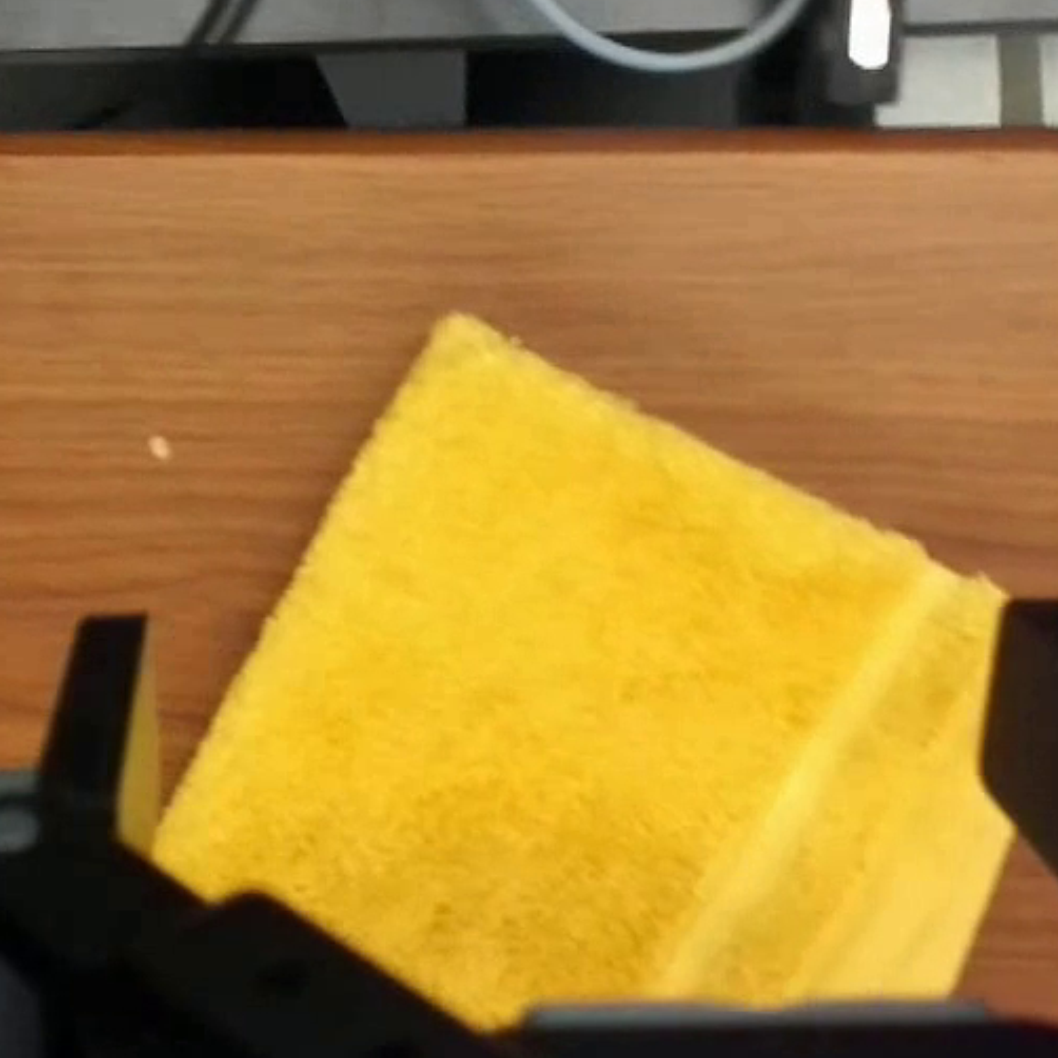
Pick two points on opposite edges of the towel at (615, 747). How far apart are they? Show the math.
Physical span ~ 18.4 cm
Endpoints: (290, 582), (976, 930)
Span in the image = sqrt((976 - 290)**2 + (930 - 582)**2) = 769 px
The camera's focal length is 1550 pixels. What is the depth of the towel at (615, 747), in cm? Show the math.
Distance = focal length * physical span / span in the image = 1550 * 18.4 / 769 = 37.1 cm
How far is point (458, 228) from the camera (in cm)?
39.0
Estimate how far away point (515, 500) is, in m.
0.370
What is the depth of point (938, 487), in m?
0.383
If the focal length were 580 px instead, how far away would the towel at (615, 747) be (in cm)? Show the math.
Distance = focal length * physical span / span in the image = 580 * 18.4 / 769 = 13.9 cm
